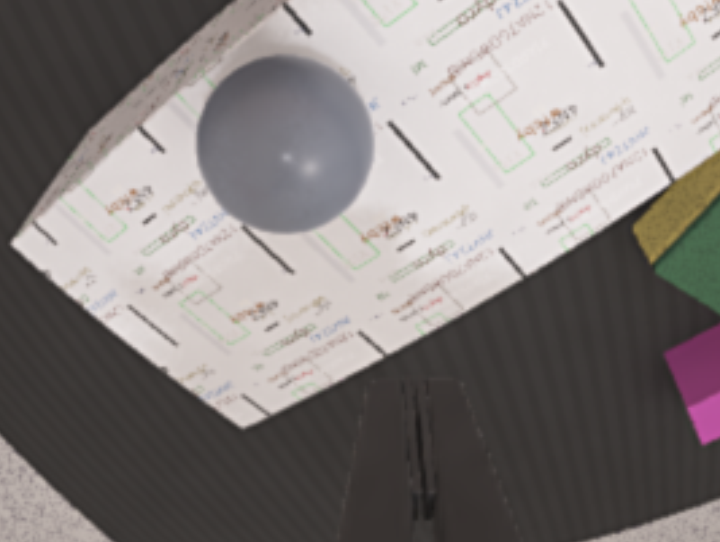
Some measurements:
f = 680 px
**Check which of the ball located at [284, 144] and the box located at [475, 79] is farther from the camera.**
the box

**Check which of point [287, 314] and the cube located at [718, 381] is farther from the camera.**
the cube located at [718, 381]

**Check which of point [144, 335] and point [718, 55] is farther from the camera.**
point [144, 335]

